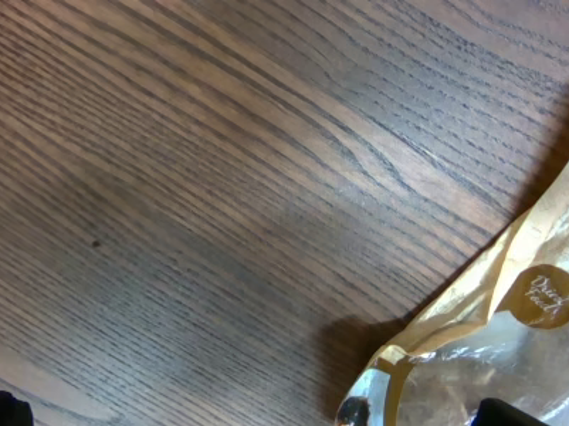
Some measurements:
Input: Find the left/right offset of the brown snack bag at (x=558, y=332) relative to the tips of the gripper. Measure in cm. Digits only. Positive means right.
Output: 10.9
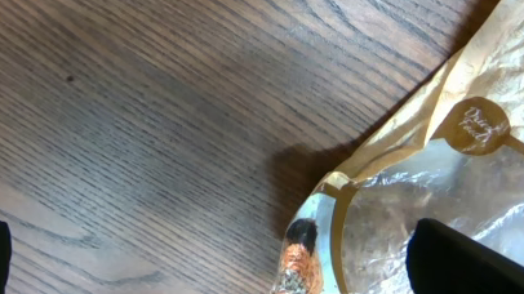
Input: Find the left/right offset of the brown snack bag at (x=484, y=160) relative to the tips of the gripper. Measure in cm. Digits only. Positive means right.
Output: 10.8
